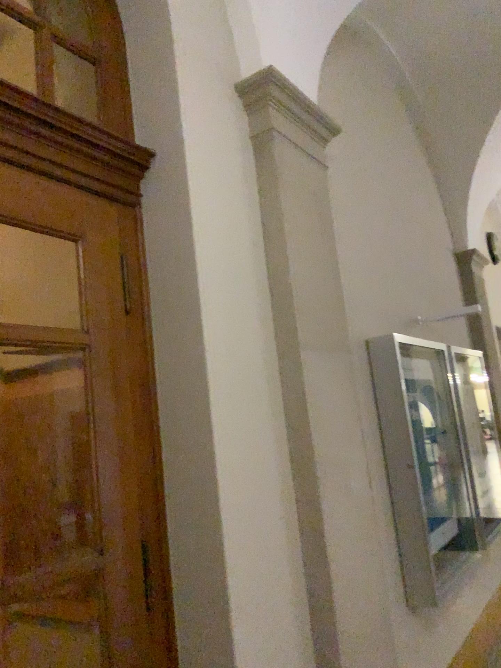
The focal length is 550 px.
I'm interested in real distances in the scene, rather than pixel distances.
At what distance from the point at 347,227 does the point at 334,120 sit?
772 millimetres

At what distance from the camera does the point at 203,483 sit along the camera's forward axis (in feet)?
6.23

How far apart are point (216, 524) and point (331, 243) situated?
5.12ft

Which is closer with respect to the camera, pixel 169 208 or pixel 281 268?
pixel 169 208

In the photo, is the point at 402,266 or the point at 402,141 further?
the point at 402,141

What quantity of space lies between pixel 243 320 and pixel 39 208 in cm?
86

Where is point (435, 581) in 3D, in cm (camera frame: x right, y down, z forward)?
(122, 167, 362)

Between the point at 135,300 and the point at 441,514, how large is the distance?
274 cm

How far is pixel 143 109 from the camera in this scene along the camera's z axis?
221cm

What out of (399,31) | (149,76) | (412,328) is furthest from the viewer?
(399,31)

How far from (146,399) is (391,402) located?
1.63 meters

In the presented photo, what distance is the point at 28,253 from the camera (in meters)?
3.35

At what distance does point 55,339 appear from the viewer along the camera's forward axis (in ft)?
5.76

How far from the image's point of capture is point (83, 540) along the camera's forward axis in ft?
9.18

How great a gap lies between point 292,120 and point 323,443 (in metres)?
1.51

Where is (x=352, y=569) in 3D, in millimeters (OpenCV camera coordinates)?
(433, 1019, 2334)

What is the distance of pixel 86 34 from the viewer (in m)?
2.40

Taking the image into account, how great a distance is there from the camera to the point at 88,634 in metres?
2.65

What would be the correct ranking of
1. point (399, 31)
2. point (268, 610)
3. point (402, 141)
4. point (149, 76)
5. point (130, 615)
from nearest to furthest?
point (130, 615)
point (268, 610)
point (149, 76)
point (399, 31)
point (402, 141)

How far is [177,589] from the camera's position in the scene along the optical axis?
6.28 feet

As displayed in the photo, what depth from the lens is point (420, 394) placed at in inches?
145

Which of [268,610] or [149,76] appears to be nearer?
[268,610]

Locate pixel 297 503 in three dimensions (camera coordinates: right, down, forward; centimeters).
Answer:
(19, 71, 224)
